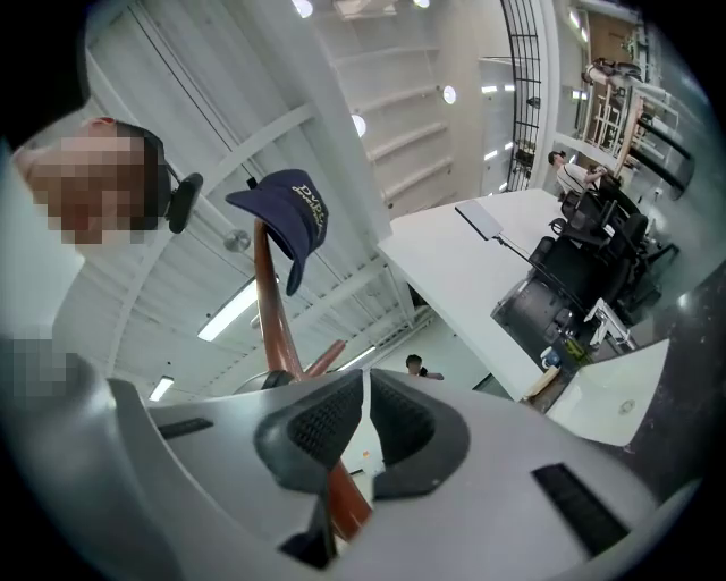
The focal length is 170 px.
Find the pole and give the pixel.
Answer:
(270,306)

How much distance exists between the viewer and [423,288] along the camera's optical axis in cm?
166.5

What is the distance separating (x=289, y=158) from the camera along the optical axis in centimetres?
123.6

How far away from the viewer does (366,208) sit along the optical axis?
1647mm

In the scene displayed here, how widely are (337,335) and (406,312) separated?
1.701m

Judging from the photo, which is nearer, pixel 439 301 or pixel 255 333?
pixel 439 301

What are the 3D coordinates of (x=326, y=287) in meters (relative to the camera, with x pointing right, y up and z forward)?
(-0.541, -0.067, 2.546)

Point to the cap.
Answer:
(288, 217)

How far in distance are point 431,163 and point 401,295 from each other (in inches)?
230.22

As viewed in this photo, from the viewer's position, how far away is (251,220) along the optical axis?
1.407 m

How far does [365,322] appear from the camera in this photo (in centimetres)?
392.0

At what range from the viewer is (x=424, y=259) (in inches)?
74.52

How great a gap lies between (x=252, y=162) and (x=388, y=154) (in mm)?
5276

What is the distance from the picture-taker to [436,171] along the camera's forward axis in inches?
231.39

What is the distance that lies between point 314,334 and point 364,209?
8.268ft

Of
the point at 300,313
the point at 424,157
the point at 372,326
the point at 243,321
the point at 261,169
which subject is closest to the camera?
the point at 261,169

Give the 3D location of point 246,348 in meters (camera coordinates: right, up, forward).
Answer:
(-1.985, -1.135, 2.524)

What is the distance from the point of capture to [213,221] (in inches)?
45.83
